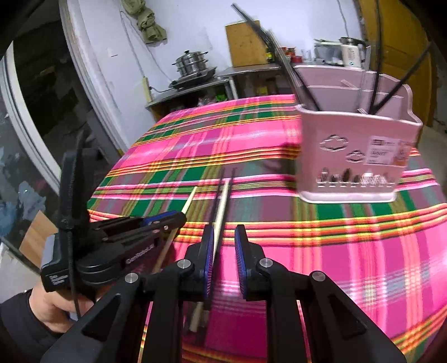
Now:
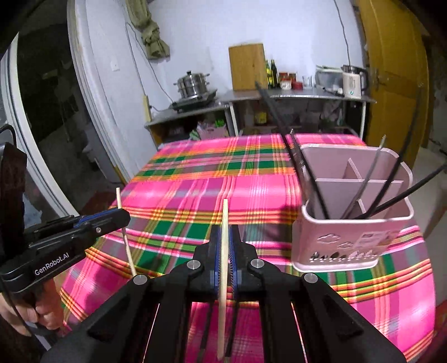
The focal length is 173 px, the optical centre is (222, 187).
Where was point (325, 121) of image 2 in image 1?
hidden
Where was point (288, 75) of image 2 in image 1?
[287, 49]
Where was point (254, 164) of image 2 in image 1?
[253, 115]
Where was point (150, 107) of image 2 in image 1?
[150, 88]
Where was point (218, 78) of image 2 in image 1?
[216, 57]
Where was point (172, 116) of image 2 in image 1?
[173, 94]
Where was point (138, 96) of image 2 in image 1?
[137, 79]
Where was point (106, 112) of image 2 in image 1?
[107, 96]
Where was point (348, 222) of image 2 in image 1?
[352, 115]
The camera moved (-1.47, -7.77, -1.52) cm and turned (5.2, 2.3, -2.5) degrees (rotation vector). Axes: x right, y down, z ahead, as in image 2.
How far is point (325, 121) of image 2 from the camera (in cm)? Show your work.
In image 1: hidden, so can't triangulate
Estimated depth ≈ 121.6 cm
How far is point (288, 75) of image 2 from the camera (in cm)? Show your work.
In image 1: (287, 49)
Lens distortion: too large to triangulate
Estimated depth ≈ 115.5 cm
